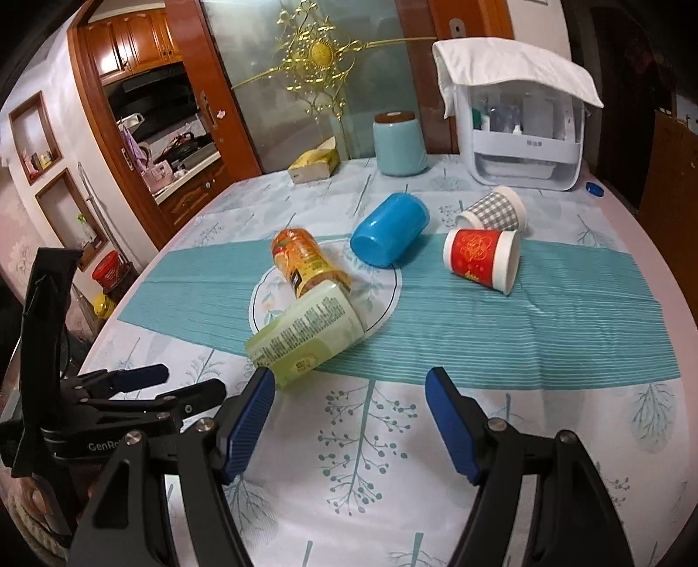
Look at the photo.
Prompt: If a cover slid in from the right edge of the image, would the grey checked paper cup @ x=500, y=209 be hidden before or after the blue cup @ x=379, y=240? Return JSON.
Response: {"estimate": "before"}

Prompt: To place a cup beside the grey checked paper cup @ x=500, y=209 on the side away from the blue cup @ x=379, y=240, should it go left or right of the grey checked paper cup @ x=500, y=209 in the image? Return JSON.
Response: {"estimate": "right"}

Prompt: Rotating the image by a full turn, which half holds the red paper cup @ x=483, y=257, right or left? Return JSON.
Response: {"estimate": "right"}

